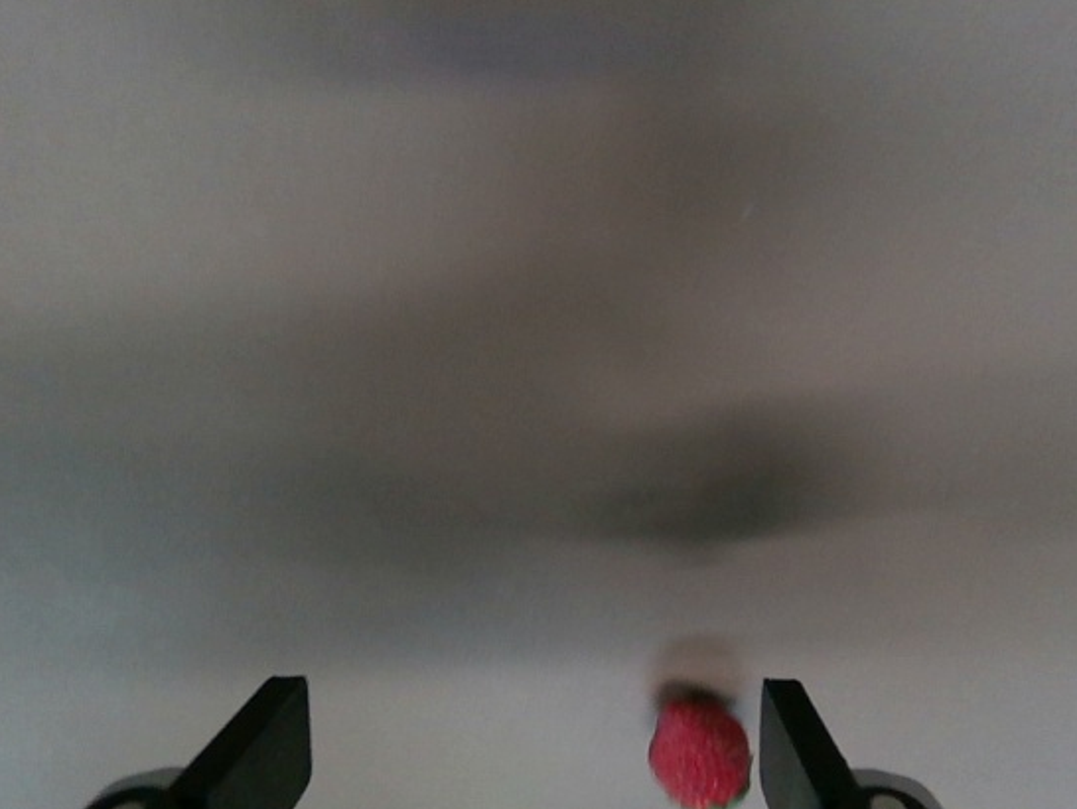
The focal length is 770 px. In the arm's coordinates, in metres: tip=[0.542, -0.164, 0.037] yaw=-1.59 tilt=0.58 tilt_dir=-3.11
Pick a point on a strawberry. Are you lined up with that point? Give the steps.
Strawberry: at (701, 752)
Going straight down, the gripper lands at: (540, 551)
Gap right in the picture ~ 0.043 m
Gap up in the picture ~ -0.067 m
Picture right, in the arm's axes = (cos(yaw), sin(yaw)) = (cos(-1.59), sin(-1.59)) = (-0.019, -1.000)
Picture up, in the arm's axes = (-sin(yaw), cos(yaw)) = (1.000, -0.019)
Move = gap right * picture right + gap up * picture up = 0.043 * (-0.019, -1.000) + (-0.067) * (1.000, -0.019) = (-0.068, -0.042) m
Goal = tip + move = (0.542, -0.164) + (-0.068, -0.042) = (0.474, -0.206) m
Length of the move = sqrt((-0.068)**2 + (-0.042)**2) = 0.080 m
Lined up (within 0.02 m)? 0.080 >= 0.02, so no
